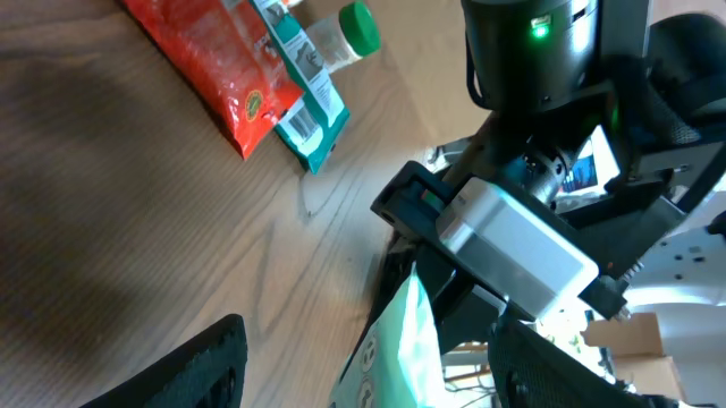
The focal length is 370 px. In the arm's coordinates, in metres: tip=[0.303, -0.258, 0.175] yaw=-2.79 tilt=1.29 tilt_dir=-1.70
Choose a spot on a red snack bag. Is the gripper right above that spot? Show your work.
Red snack bag: pixel (210, 34)
Going straight down, the gripper lands at: (35, 379)
Gap right in the picture ≈ -0.002 m
Gap up in the picture ≈ 0.247 m
Picture right, in the arm's axes = (cos(yaw), sin(yaw)) = (cos(-2.79), sin(-2.79)) = (-0.939, -0.344)
Picture up, in the arm's axes = (-sin(yaw), cos(yaw)) = (0.344, -0.939)
Move = gap right × picture right + gap up × picture up = -0.002 × (-0.939, -0.344) + 0.247 × (0.344, -0.939) = (0.087, -0.231) m
Goal = tip + move = (0.303, -0.258) + (0.087, -0.231) = (0.390, -0.489) m
Length of the move = √(0.087² + (-0.231)²) = 0.247 m
Lined up (within 0.02 m)? 0.247 ≥ 0.02, so no
